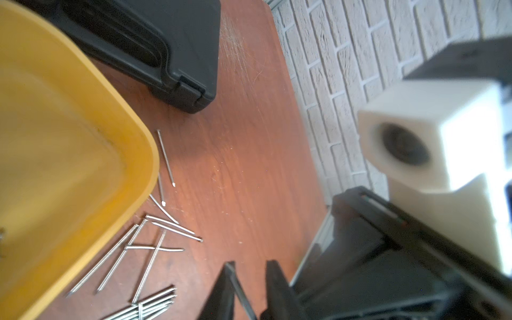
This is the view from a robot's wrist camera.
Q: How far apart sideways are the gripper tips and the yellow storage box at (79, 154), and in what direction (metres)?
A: 0.170 m left
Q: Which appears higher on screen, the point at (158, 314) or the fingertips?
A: the fingertips
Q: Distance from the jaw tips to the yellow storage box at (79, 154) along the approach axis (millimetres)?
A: 99 mm
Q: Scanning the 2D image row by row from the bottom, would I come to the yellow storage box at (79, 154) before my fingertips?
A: no
